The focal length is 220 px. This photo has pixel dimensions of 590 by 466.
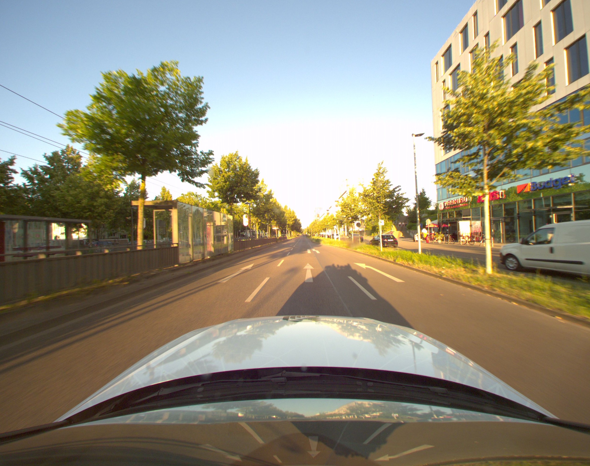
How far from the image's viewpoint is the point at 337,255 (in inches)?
677

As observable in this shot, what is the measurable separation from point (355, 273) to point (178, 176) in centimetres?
791

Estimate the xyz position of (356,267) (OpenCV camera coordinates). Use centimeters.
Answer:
(286, 160, 1032)

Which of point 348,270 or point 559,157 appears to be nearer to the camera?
point 559,157

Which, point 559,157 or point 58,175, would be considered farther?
point 58,175

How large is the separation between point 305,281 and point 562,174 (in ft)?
71.6

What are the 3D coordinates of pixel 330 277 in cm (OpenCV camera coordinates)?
(128, 158, 805)

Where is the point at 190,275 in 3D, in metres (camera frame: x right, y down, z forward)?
(-4.02, 1.60, 8.68)

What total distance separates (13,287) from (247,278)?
5.39 m

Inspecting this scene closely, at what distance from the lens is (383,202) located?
17.4 m

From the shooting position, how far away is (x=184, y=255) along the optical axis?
10.1m

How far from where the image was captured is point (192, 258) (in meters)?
10.4

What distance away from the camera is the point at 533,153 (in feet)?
21.8

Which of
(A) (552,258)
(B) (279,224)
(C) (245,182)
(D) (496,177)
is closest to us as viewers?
(A) (552,258)

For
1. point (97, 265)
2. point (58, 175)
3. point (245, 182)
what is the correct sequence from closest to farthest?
point (97, 265), point (245, 182), point (58, 175)

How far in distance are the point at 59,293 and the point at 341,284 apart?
22.2ft

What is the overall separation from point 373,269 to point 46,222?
21.2 m

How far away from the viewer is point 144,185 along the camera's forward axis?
26.7 ft

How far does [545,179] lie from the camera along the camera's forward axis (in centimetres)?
1726

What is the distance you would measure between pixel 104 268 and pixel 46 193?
29.6 m

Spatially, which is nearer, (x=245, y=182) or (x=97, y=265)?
(x=97, y=265)

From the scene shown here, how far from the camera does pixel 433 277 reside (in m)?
7.75

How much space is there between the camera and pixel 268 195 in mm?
27198
